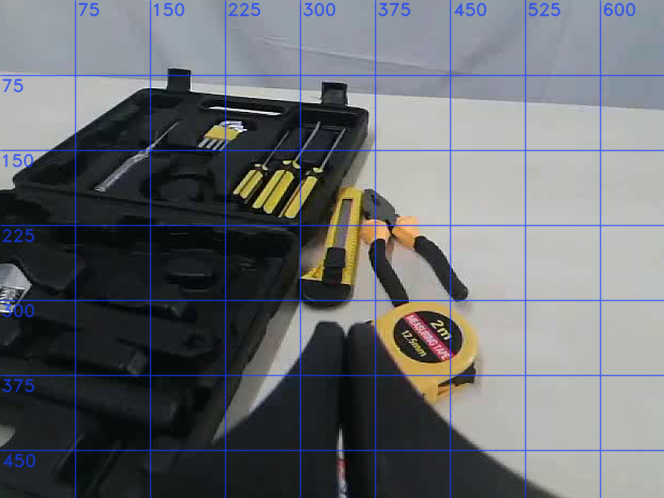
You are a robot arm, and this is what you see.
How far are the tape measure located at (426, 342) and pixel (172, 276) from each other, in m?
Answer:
0.180
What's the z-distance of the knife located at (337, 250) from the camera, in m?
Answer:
0.390
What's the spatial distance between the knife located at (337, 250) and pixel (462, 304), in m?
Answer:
0.096
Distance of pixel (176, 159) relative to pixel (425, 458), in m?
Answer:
0.484
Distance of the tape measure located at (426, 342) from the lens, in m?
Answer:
0.309
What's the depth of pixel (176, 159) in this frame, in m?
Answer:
0.510
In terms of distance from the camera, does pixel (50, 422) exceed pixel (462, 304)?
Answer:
no
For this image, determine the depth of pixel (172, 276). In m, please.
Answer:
0.370
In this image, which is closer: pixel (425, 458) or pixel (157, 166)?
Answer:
pixel (425, 458)
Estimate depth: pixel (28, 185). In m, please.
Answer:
0.446
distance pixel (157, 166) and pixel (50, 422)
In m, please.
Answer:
0.265
